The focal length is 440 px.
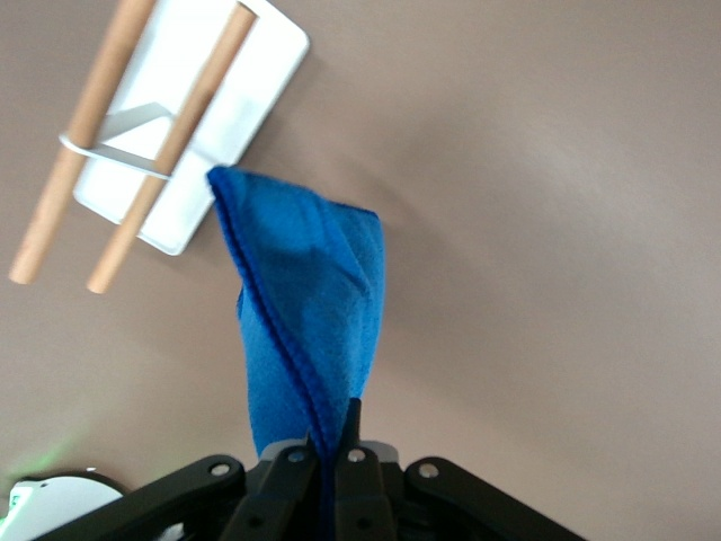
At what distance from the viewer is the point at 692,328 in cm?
48.2

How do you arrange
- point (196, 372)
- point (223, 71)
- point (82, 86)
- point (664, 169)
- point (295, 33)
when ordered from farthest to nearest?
point (196, 372) → point (664, 169) → point (82, 86) → point (295, 33) → point (223, 71)

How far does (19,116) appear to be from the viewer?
37.3 cm

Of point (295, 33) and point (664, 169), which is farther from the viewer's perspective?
point (664, 169)

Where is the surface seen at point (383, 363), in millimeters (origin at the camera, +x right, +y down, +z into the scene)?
(22, 101, 501)

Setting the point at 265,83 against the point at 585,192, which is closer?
the point at 265,83

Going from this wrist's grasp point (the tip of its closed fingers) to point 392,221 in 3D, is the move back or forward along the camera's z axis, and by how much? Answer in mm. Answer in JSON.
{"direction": "forward", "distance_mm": 254}

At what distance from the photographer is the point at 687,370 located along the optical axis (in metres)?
0.510

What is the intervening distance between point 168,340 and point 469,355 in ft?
1.110

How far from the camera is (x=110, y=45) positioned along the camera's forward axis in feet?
0.751

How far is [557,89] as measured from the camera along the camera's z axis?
0.366 m

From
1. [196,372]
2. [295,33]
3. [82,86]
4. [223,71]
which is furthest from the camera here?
[196,372]

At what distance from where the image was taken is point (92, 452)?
567 mm

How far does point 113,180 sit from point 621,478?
0.718m

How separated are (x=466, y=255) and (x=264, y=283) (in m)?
0.311

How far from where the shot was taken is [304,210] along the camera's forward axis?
0.646 ft

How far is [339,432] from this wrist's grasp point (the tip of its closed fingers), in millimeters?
35

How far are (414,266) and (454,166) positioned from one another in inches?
4.19

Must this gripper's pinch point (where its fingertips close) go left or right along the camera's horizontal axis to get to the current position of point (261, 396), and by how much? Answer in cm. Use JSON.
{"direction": "left", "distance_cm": 3.8}

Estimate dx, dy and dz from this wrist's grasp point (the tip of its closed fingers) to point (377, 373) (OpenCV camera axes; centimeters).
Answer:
(2.6, 5.2, 34.3)

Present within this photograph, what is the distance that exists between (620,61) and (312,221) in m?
0.321

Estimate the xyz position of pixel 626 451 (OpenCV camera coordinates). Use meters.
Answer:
(0.348, 0.233, 0.573)

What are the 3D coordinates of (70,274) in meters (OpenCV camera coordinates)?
(-0.302, -0.001, 0.445)

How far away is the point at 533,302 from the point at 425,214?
157 mm

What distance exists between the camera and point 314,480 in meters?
0.116

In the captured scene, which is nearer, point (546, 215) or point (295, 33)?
point (295, 33)

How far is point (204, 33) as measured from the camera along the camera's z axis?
1.117 feet
